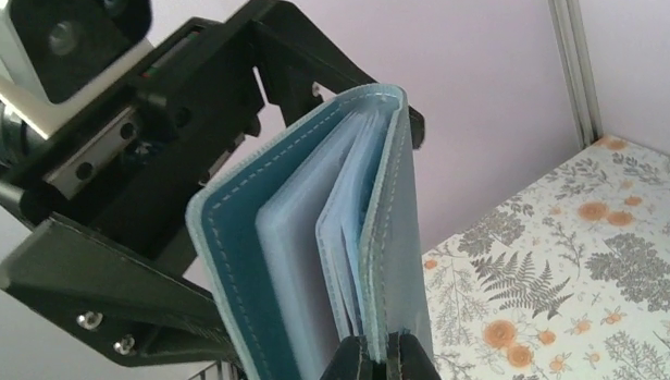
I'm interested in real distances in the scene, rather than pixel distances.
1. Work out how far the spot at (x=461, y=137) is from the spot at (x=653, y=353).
approx. 0.393 metres
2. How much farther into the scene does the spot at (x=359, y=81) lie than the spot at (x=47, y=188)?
approx. 0.024 metres
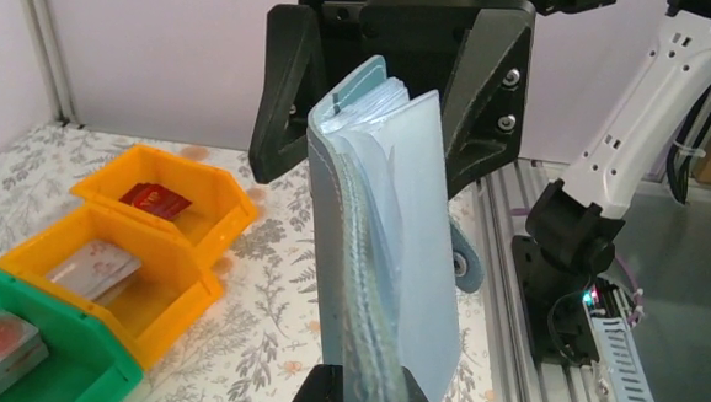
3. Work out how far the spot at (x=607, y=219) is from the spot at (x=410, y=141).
approx. 0.475 metres
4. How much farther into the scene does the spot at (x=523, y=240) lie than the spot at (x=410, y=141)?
approx. 0.595 metres
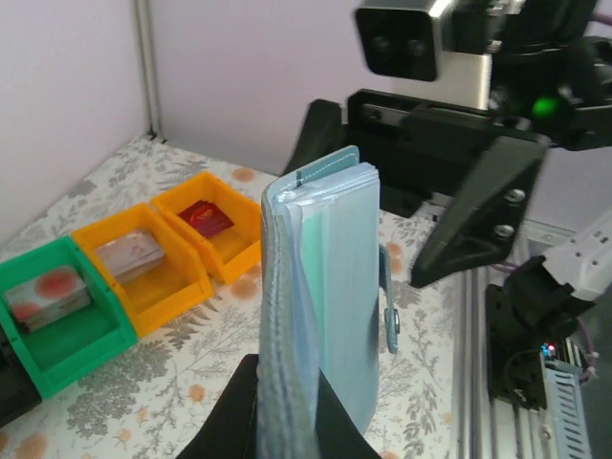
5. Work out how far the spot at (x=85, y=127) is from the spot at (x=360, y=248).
approx. 0.756 metres
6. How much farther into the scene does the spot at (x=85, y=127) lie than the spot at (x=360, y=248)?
approx. 0.595 metres
